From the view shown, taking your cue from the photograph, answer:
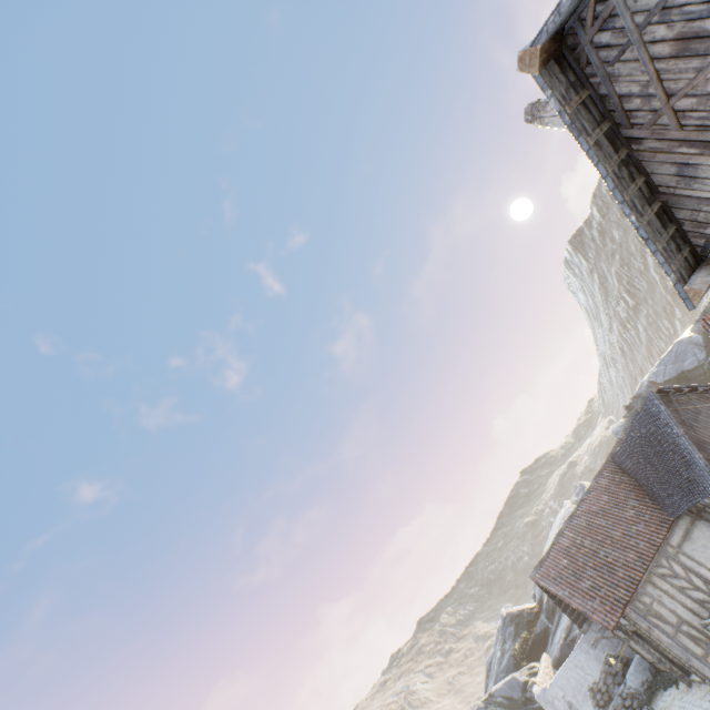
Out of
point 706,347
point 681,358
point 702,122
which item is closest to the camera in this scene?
point 702,122

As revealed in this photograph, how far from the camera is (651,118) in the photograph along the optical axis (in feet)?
16.3

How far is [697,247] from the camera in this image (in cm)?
569

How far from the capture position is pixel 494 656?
1298 inches

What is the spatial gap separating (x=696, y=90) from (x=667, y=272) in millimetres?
2419

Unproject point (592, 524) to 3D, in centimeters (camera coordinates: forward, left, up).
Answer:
(1752, -1174, -835)

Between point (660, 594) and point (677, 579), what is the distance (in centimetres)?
90

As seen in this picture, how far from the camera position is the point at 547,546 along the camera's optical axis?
120 ft

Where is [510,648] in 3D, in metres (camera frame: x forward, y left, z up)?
(30.34, -13.32, -25.08)

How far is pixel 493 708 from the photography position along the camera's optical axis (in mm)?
25719

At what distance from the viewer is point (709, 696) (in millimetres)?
12320

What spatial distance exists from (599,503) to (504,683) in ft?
61.1

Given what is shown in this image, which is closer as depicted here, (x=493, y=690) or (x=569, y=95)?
(x=569, y=95)

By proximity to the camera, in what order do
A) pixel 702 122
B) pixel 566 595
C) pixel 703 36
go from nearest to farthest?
pixel 703 36 < pixel 702 122 < pixel 566 595

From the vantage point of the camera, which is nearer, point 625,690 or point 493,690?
point 625,690

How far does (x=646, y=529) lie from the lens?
50.9 feet

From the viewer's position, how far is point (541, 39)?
15.4 ft

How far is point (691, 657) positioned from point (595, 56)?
62.3 ft

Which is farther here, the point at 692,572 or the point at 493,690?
the point at 493,690

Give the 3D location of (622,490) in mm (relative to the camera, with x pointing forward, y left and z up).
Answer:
(17703, -13360, -6777)

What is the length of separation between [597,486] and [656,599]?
5.84m

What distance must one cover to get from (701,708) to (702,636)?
2201mm

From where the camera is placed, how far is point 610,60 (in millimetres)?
4871
